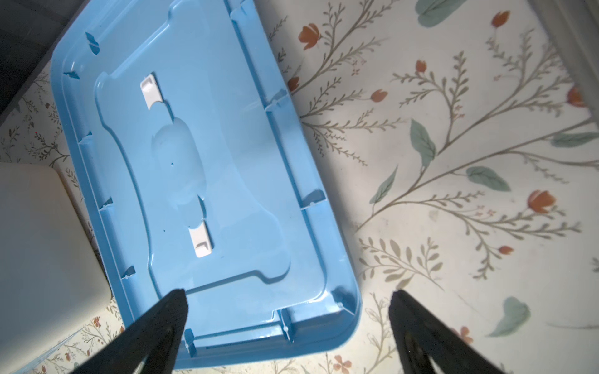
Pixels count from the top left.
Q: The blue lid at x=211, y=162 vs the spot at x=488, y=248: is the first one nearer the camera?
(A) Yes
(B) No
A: B
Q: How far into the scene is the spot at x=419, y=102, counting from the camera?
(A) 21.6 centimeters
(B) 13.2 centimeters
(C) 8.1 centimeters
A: B
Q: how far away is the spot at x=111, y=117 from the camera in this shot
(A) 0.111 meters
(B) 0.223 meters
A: B
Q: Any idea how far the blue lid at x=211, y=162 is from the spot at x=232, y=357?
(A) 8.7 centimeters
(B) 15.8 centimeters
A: B
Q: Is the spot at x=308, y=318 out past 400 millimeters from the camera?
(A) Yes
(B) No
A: B
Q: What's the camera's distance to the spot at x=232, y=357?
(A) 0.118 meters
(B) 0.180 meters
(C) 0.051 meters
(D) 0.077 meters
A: B
